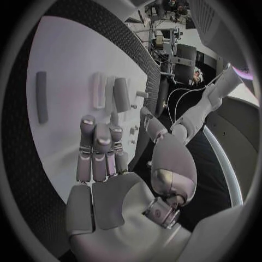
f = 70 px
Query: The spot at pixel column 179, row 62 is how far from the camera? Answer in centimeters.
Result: It's about 74.0 cm away.
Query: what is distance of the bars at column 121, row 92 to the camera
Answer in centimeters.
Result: Roughly 14.6 cm from the viewpoint.
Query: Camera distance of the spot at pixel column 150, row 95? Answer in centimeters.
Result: 41.6 cm, roughly.
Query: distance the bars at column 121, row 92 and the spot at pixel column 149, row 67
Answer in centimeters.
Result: It's about 27.6 cm.
